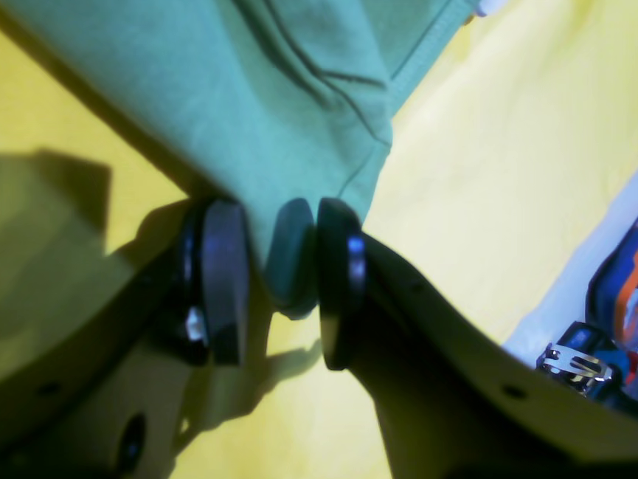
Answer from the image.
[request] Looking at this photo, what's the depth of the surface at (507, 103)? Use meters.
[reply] It's roughly 0.19 m from the lens.
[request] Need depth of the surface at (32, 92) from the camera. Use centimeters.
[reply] Roughly 8 cm from the viewpoint.
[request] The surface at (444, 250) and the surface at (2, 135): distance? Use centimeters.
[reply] ~18 cm
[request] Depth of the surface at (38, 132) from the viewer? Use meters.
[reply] The surface at (38, 132) sits about 0.09 m away.
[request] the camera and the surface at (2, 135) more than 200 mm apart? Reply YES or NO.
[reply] NO
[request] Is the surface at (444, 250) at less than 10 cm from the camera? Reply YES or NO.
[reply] NO
